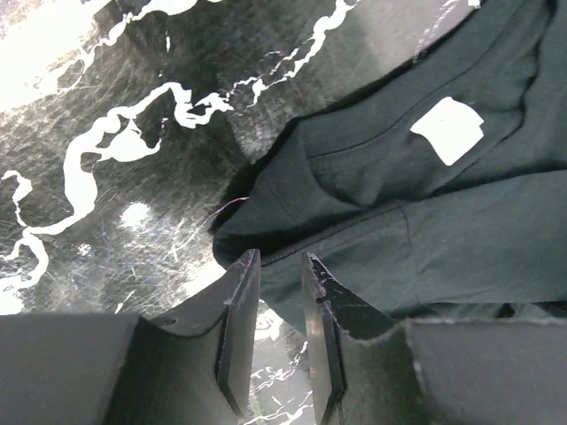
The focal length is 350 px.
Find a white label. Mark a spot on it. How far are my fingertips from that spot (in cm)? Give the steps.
Where the fingertips would meet: pixel (280, 260), depth ≈ 14.9 cm
White label: pixel (447, 130), depth ≈ 18.6 cm
Forward = object depth - fingertip depth = 18.6 - 14.9 = 3.7 cm
Right of the fingertips ≈ 9.0 cm
Down from the fingertips ≈ -6.5 cm
Total distance = √(forward² + right² + down²) = √(3.7² + 9.0² + (-6.5)²) = 11.7 cm
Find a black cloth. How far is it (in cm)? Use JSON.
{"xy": [461, 221], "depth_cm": 21.2}
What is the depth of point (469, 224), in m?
0.215
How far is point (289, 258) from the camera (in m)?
0.168
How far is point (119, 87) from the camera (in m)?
0.131
